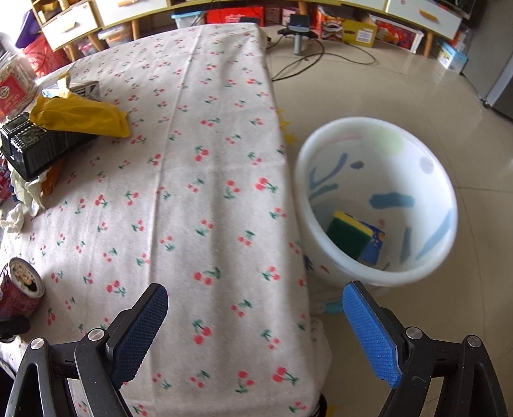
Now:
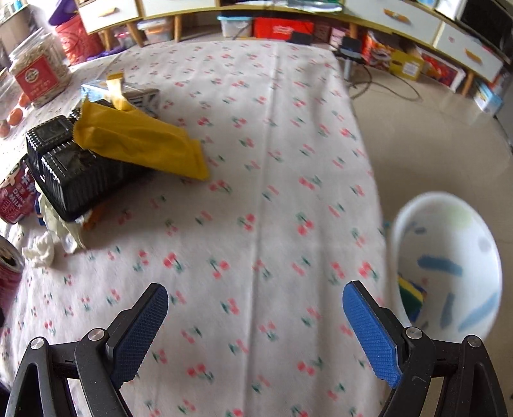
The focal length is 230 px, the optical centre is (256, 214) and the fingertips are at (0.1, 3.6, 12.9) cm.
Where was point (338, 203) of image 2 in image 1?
[236, 133]
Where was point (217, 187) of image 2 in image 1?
[136, 141]
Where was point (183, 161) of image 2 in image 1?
[109, 125]
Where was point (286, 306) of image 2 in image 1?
[181, 220]
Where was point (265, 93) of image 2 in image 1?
[183, 66]
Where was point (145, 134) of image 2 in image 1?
[80, 110]
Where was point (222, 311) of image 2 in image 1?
[132, 231]
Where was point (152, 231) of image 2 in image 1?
[89, 182]
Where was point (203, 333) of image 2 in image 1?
[118, 251]
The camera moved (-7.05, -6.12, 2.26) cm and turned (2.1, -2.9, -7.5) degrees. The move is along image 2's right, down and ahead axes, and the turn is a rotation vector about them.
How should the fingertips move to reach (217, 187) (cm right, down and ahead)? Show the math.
In image 1: (136, 141)
Lens distortion: too large to triangulate
Depth ≈ 19.2 cm
Right of the camera = (x - centre x) * depth / focal length = (217 - 256) * 19.2 / 230 = -3.3 cm
Down from the camera = (y - centre y) * depth / focal length = (187 - 214) * 19.2 / 230 = -2.3 cm
From the fingertips = (right, down, depth) - fingertips = (-3.3, -2.3, 19.2) - (0.1, 3.6, 12.9) = (-3.4, -5.9, 6.3) cm
If I closed now, would that point be between the fingertips? no
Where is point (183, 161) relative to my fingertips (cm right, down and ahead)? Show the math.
In image 1: (109, 125)
Lens distortion: too large to triangulate
Depth ≈ 17.7 cm
Right of the camera ≈ -6.0 cm
Down from the camera ≈ -4.3 cm
From the fingertips = (right, down, depth) - fingertips = (-6.0, -4.3, 17.7) - (0.1, 3.6, 12.9) = (-6.1, -7.9, 4.8) cm
If I closed now, would that point be between the fingertips? no
